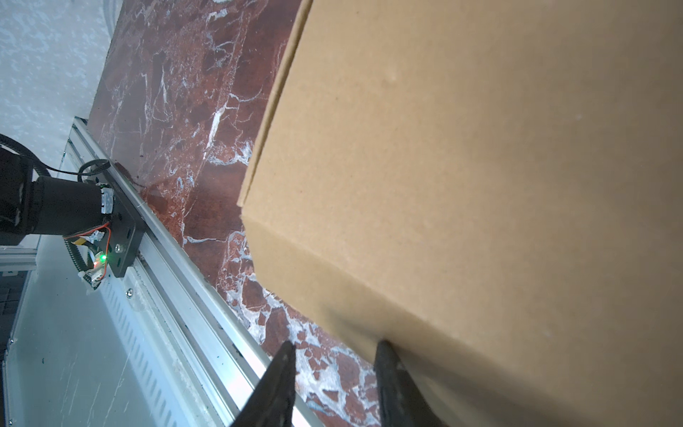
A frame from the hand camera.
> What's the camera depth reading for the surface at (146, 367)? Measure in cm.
23.3 cm
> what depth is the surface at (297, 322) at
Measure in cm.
15.5 cm
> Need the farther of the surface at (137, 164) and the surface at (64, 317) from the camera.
The surface at (64, 317)
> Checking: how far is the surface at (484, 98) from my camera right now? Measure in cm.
7.2 cm
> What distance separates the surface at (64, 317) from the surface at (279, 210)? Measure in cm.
50.6 cm
